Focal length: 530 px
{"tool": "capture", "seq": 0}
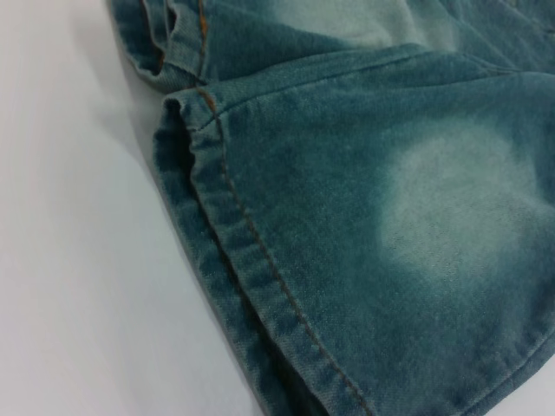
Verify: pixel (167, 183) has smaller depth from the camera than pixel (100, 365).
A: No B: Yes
A
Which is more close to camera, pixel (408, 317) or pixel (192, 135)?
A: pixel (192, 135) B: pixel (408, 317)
A
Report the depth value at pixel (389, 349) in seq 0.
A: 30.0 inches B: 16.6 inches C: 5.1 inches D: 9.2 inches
D
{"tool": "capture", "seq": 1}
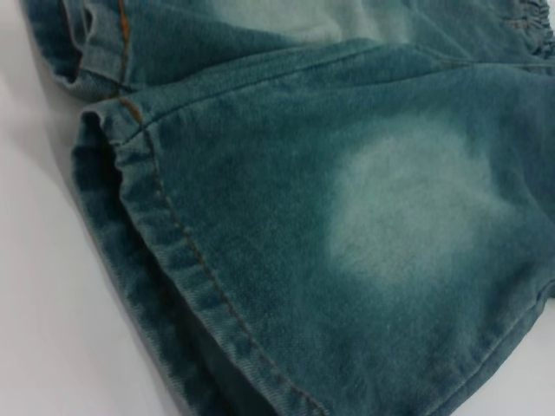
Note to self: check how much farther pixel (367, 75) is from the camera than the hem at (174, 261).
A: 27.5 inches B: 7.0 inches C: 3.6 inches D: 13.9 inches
C
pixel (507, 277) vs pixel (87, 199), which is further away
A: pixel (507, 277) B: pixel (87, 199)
A
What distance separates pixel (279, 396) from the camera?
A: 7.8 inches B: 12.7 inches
A
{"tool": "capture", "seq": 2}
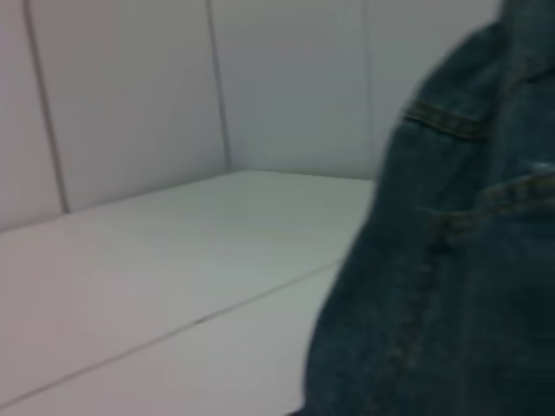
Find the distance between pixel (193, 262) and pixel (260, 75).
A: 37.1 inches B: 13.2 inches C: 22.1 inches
C
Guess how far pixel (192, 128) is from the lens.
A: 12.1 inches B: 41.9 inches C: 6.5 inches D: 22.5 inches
B
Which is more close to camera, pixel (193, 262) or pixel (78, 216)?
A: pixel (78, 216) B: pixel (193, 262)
B
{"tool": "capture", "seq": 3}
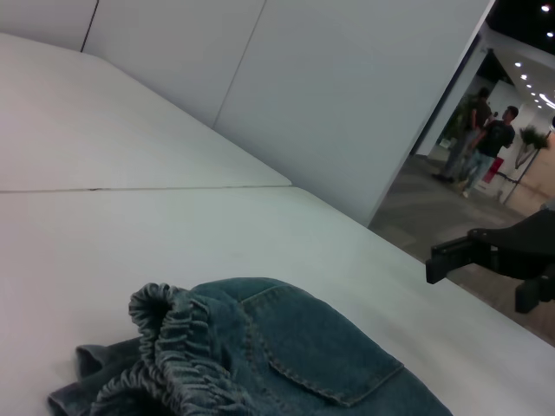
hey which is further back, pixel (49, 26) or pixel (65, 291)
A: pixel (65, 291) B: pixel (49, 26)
B
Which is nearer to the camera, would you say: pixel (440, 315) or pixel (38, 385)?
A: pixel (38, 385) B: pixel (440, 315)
A
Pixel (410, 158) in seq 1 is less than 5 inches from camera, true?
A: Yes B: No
B
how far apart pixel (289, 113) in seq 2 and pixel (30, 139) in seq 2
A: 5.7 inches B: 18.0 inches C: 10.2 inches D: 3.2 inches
B
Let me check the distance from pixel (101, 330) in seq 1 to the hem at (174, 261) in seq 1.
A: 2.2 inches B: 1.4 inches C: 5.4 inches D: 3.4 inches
B
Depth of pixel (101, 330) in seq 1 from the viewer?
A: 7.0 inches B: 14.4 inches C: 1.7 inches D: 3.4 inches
A
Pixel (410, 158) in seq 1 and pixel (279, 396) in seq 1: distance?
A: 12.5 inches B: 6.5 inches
B
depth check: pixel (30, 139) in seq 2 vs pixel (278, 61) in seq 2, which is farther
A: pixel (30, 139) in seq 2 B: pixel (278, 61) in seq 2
B
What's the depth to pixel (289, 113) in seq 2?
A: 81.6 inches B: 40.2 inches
B
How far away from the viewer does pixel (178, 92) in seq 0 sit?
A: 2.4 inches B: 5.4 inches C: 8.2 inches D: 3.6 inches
C
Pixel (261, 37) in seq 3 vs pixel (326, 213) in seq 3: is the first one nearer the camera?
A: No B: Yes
A
